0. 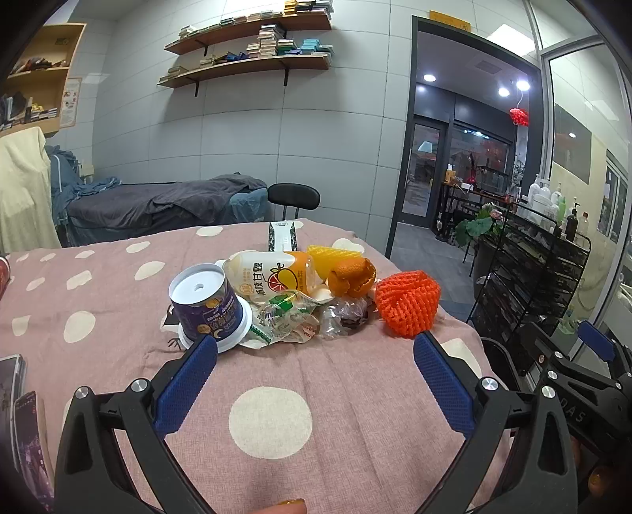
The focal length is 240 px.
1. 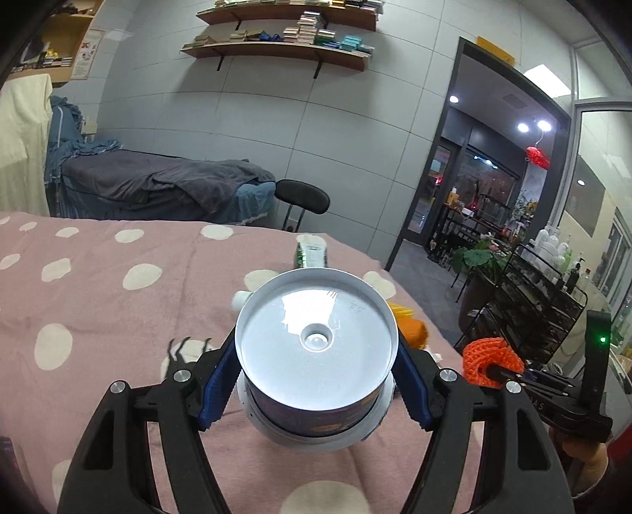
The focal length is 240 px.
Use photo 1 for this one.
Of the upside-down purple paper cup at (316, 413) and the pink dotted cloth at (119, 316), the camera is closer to the upside-down purple paper cup.
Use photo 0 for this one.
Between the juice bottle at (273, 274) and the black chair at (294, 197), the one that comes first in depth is the juice bottle.
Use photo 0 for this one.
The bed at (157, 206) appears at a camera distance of 83.3 cm.
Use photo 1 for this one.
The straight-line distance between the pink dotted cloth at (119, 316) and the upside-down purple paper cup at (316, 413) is 30.0 cm.
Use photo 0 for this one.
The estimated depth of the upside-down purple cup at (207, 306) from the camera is 20.7 cm.
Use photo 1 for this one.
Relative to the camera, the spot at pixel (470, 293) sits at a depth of 194.3 cm.
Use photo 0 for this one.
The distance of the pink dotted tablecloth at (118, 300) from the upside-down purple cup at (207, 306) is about 24.7 cm.
